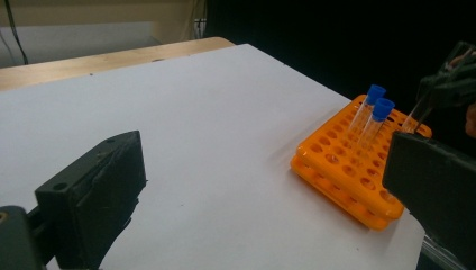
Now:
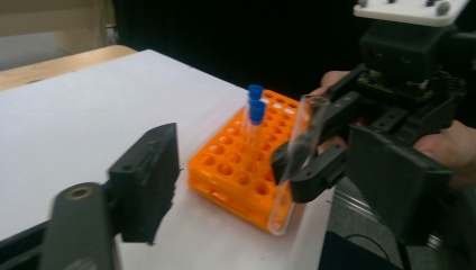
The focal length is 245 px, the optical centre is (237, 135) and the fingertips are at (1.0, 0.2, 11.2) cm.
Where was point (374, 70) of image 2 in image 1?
out of view
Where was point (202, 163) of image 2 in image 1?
[311, 149]
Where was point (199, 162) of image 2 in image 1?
[307, 147]
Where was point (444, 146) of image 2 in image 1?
out of view
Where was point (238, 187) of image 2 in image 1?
[345, 177]
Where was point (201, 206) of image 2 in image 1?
[301, 188]
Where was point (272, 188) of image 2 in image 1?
[378, 185]
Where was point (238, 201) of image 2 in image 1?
[343, 191]
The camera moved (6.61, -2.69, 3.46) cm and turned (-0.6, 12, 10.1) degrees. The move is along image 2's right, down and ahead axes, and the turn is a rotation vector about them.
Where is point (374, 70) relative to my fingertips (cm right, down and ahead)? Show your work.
Match in image 1: out of view, so can't triangulate
Depth ≈ 17.3 cm
Right of the camera = (x - centre x) * depth / focal length = (374 - 237) * 17.3 / 245 = 9.7 cm
Down from the camera = (y - centre y) * depth / focal length = (70 - 135) * 17.3 / 245 = -4.6 cm
From the fingertips = (right, down, depth) - fingertips = (9.7, -4.6, 17.3) - (1.0, 0.2, 11.2) = (8.7, -4.8, 6.1) cm
Between the fingers? no
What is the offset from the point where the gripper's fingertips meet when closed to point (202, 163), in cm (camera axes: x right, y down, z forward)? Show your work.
Match in image 1: (311, 149)
Lens distortion: small
With the camera's turn undone = (311, 149) rotated by (0.6, -12, -10.1) degrees = (259, 138)
Shift in x = 259 - 202 = 57 px
Pixels from centre = 259 - 237 = 22 px
Depth = (focal length * move right - pixels from centre * move ahead) / shift = (245 * 6.61 - 22 * 3.46) / 57 = (1619.45 - 76.12) / 57 = 1543.33 / 57 = 27.1 cm
Right of the camera = (x - centre x) * depth / focal length = (202 - 237) * 27.1 / 245 = -3.9 cm
Down from the camera = (y - centre y) * depth / focal length = (163 - 135) * 27.1 / 245 = 3.1 cm
From the fingertips = (right, down, depth) - fingertips = (-3.9, 3.1, 27.1) - (1.0, 0.2, 11.2) = (-4.9, 2.9, 15.9) cm
Between the fingers? no
